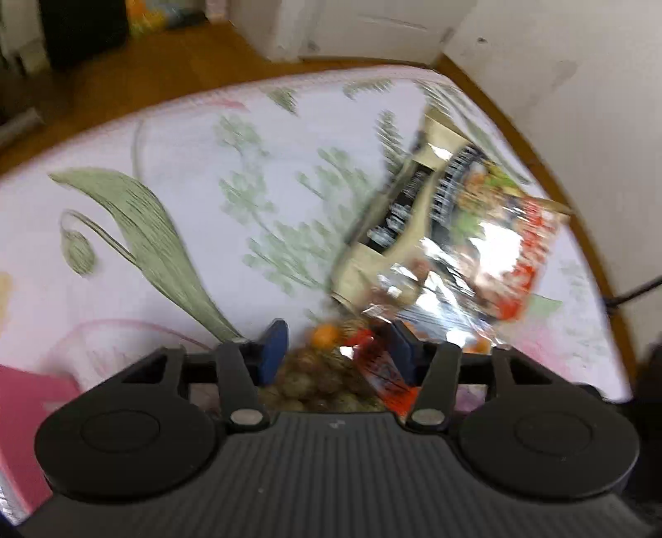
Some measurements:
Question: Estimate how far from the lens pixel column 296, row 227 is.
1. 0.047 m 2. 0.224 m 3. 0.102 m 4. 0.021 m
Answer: 2

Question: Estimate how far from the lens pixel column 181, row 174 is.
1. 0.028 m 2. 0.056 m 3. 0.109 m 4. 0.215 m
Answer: 4

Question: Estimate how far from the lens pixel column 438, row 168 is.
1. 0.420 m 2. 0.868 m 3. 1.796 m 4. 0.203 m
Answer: 4

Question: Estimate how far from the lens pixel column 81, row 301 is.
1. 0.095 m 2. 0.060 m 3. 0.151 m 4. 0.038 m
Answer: 3

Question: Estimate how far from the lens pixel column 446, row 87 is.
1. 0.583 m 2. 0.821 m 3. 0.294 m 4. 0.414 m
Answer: 4

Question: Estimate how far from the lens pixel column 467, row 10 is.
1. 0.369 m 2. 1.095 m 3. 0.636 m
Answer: 2

